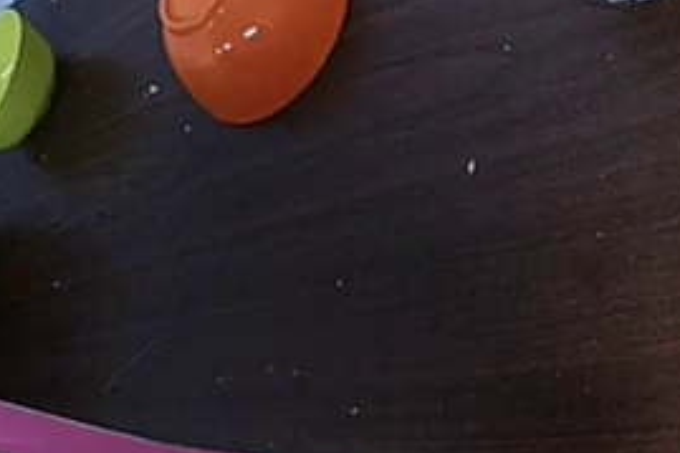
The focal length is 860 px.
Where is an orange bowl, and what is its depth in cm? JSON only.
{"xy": [254, 1], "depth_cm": 42.3}
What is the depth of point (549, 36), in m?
0.34
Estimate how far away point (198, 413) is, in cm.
41.3
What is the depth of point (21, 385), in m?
0.54
